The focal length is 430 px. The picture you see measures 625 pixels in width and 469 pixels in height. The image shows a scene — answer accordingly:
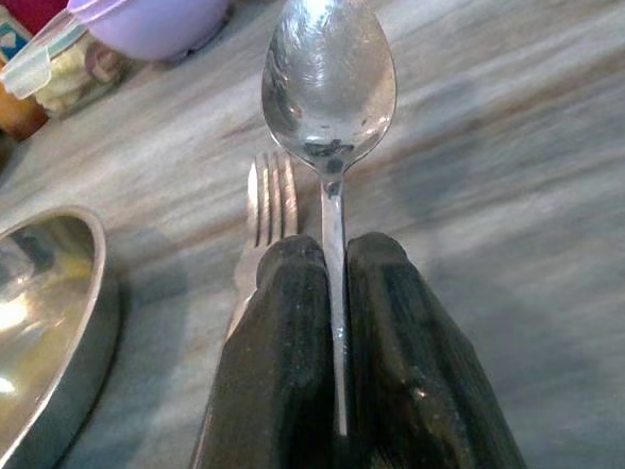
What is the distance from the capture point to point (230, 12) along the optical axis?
0.331m

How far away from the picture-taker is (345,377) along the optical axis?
0.073m

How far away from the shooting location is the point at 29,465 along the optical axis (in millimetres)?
118

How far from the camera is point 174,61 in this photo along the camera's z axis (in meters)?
0.323

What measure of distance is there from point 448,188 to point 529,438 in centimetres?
6.9

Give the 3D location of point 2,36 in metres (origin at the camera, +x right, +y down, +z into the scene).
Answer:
(-0.351, -0.224, 0.481)

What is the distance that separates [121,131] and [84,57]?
0.126m

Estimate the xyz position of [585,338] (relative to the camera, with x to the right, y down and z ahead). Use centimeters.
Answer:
(5.4, 2.1, 8.5)

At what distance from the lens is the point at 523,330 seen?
0.091 metres

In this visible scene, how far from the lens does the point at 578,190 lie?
0.347 ft

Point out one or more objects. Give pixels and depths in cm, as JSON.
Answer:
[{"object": "spoon", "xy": [331, 94], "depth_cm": 12.2}]

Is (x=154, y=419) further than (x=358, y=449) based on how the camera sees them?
Yes

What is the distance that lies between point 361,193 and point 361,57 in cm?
4.0

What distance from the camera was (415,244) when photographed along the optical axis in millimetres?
118

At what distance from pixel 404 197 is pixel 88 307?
0.348 feet

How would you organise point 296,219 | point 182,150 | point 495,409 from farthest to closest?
1. point 182,150
2. point 296,219
3. point 495,409

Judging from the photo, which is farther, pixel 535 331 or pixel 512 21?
pixel 512 21

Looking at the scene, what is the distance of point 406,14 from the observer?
202 millimetres
